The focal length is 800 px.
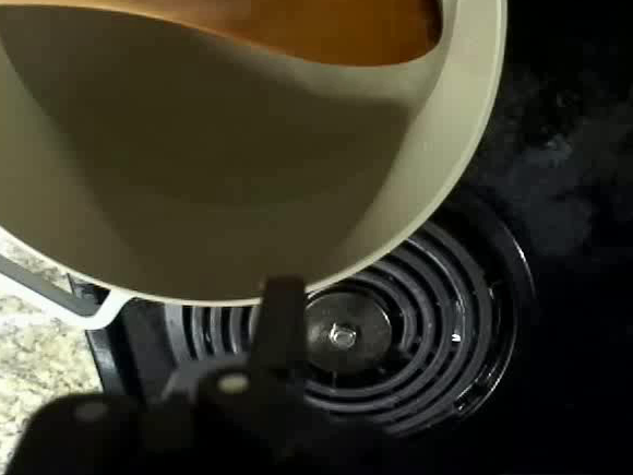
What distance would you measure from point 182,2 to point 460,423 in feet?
1.10

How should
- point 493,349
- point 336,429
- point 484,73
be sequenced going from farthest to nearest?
point 493,349 → point 484,73 → point 336,429

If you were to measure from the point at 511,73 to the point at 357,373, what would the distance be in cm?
21.3

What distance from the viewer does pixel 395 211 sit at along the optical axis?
0.36 metres

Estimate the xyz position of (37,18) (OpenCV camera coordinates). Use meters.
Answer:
(-0.135, -0.107, 0.401)

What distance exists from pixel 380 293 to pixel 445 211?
66 millimetres

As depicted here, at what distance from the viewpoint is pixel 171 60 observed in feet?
1.39

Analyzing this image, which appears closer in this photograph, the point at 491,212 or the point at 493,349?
the point at 491,212

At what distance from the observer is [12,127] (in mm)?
389

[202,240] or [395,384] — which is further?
[395,384]

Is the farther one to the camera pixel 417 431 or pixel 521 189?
pixel 417 431

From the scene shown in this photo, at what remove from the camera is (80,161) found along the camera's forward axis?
417 millimetres

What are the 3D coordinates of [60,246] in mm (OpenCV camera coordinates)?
(-114, 4, 370)

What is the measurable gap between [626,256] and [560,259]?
41 millimetres

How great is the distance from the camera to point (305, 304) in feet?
0.47

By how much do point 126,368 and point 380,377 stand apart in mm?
166

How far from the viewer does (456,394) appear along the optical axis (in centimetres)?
52.5

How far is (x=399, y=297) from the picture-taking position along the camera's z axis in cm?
49.2

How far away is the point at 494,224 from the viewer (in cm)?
47.5

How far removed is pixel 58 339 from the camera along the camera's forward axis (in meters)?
0.60

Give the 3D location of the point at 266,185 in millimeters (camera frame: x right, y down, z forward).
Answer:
(-26, -28, 435)

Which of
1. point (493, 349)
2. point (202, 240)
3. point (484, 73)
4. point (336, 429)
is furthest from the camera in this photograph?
point (493, 349)

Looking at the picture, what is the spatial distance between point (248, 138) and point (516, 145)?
15.4cm
